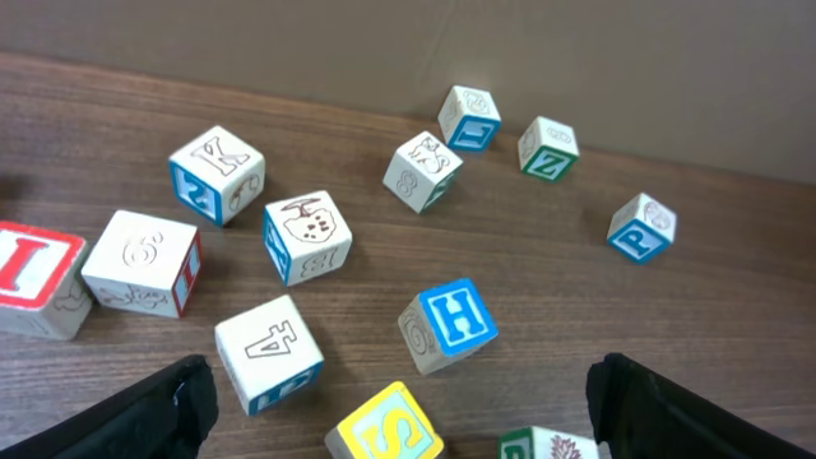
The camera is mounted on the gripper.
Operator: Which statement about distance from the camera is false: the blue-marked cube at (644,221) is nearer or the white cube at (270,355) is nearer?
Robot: the blue-marked cube is nearer
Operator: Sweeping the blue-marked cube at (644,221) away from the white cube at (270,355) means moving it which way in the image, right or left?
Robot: right
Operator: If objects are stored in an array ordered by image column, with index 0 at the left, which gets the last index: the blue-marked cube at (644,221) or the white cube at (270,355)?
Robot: the blue-marked cube
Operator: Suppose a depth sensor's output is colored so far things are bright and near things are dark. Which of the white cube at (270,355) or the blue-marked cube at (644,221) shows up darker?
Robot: the white cube
